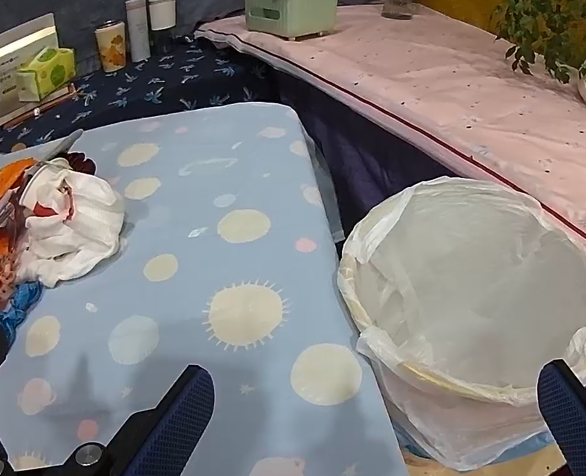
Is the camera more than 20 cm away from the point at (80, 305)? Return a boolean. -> true
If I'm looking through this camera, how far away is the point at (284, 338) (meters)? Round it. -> approx. 0.30 m
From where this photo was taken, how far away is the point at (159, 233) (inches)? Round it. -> approx. 16 in
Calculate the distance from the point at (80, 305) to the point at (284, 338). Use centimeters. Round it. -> approx. 20 cm
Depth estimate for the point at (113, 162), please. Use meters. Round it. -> approx. 0.52 m
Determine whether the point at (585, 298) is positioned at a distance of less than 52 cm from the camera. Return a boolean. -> true
